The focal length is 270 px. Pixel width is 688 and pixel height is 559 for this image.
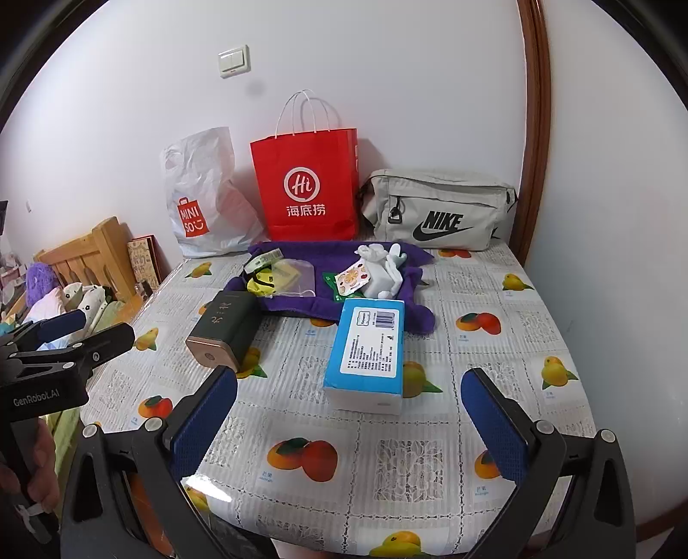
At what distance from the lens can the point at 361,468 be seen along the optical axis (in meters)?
0.254

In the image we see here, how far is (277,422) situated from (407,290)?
11.44 inches

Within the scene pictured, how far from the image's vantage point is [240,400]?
1.075 ft

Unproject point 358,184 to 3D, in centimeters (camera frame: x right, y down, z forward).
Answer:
(2.4, -27.2, 63.3)

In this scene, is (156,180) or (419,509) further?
(156,180)

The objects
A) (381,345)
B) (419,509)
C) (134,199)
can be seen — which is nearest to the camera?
(419,509)

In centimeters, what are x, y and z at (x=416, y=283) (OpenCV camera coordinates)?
(12.1, -1.6, 47.1)

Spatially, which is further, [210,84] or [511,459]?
[210,84]

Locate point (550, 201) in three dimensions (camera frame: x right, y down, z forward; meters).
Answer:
(0.543, -0.244, 0.533)

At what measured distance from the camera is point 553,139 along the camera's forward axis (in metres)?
0.452

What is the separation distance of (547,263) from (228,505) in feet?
2.788

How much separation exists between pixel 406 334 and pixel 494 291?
22.3 cm

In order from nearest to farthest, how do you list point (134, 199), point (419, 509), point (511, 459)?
1. point (511, 459)
2. point (419, 509)
3. point (134, 199)

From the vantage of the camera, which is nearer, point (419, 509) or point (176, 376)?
point (419, 509)

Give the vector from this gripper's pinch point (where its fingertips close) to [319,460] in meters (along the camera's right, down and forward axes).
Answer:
(-0.036, 0.160, 0.134)

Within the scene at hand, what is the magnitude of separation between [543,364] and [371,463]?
0.998 ft

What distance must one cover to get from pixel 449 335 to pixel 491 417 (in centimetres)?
34.1

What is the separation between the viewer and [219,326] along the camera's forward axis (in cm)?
35.6

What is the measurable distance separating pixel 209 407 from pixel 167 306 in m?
0.547

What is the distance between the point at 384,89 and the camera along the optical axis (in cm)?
51.3

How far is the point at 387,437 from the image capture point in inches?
11.09

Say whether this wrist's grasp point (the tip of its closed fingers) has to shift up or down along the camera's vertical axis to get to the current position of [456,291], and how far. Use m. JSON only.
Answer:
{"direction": "up", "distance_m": 0.038}

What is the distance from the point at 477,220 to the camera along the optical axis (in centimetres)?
55.1

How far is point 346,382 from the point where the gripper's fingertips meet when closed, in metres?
0.168

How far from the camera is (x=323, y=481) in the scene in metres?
0.242

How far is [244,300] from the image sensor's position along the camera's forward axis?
40.2 centimetres

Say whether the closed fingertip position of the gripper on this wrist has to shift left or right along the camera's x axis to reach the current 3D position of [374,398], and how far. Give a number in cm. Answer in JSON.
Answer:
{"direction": "right", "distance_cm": 2.7}
